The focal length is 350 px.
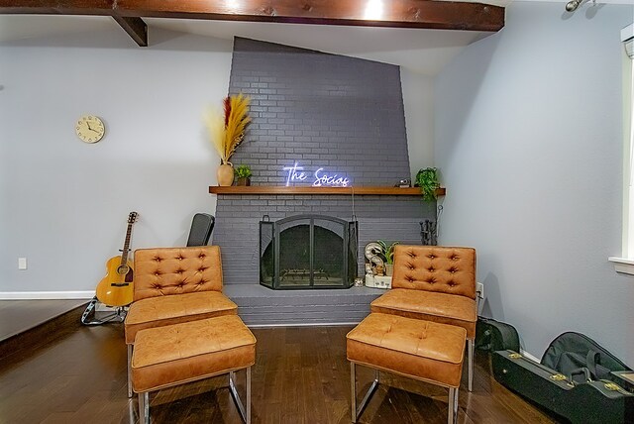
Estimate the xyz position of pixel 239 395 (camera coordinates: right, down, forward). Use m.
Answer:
(-0.45, 1.06, 2.03)

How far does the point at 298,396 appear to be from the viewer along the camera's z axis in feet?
6.60

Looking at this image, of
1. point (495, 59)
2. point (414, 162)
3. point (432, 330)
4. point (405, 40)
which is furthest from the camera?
point (414, 162)

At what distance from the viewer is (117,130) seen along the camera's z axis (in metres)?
3.75

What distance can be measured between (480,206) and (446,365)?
5.88 feet

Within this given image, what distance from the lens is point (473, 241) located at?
10.3ft

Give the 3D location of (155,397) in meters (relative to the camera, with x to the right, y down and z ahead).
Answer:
(-0.93, 1.07, 2.03)

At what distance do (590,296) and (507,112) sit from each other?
1402 mm

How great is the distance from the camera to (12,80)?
363 centimetres

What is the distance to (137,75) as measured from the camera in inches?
149

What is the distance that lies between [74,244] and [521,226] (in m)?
4.17

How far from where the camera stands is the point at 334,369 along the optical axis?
236 centimetres

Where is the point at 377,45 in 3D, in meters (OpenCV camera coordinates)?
(0.62, -1.69, 3.56)

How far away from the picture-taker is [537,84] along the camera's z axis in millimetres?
2320

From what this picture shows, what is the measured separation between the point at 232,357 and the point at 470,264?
1637 millimetres

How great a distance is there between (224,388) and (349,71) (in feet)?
10.9

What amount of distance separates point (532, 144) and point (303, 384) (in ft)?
7.08

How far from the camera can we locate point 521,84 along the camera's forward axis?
248 cm

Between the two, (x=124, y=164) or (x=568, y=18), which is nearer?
(x=568, y=18)

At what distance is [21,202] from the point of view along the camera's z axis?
11.9 feet

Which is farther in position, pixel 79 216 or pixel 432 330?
pixel 79 216

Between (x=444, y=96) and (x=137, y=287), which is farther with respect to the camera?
(x=444, y=96)

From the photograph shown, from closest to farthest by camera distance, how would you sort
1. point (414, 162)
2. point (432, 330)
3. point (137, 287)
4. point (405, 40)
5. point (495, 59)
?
point (432, 330) → point (137, 287) → point (495, 59) → point (405, 40) → point (414, 162)
